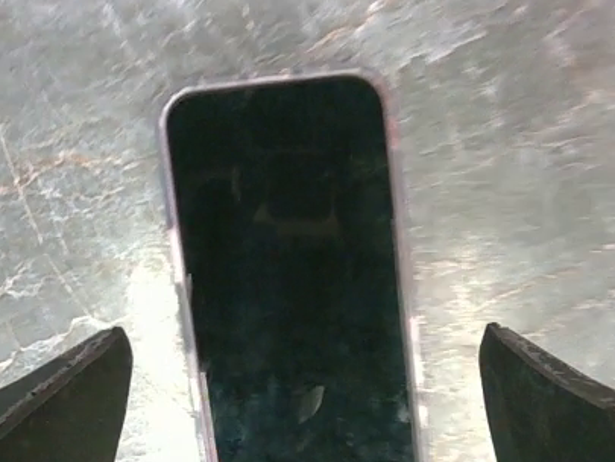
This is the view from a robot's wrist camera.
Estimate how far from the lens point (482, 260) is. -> 0.223 meters
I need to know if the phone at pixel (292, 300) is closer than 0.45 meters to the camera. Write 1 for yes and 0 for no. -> 1
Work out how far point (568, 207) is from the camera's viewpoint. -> 0.222 meters
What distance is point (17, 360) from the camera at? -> 0.222 meters
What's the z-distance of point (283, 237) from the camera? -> 0.213 meters
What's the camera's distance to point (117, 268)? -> 0.221 meters
